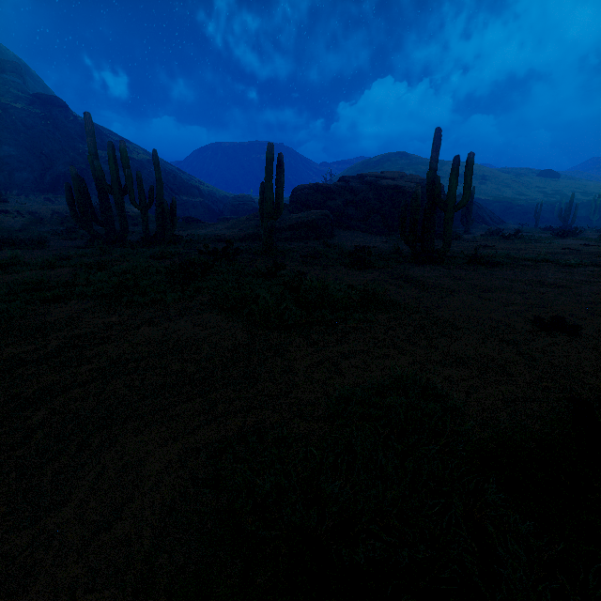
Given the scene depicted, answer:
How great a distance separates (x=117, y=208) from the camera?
14.0m

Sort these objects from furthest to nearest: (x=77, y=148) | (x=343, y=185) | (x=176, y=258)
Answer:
(x=77, y=148) → (x=343, y=185) → (x=176, y=258)

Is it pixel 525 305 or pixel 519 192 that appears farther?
pixel 519 192

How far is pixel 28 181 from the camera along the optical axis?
33562mm

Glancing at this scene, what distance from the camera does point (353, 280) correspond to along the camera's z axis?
22.1ft

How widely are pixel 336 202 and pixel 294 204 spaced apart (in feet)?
11.4

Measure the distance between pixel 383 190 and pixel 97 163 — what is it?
17.0 meters

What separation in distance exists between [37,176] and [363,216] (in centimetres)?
3832

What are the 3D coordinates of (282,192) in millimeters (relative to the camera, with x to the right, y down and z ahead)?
(-620, -3671, 10172)

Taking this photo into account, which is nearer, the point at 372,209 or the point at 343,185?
the point at 372,209

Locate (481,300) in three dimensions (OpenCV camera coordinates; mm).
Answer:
(3060, 8, 5086)

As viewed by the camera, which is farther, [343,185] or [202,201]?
[202,201]

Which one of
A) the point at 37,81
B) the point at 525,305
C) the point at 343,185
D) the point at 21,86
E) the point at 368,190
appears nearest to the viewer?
the point at 525,305

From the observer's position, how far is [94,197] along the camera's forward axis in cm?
3653

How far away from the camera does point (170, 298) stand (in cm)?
483

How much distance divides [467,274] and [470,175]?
3.31 meters

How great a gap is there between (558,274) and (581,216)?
6354cm

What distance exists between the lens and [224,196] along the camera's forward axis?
58656mm

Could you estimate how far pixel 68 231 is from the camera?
17672mm

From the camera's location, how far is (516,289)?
5.77 meters

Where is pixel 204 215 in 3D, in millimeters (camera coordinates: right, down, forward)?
(-14304, -12629, 44656)

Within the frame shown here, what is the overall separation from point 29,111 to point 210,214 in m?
27.1

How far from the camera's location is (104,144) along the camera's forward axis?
153ft
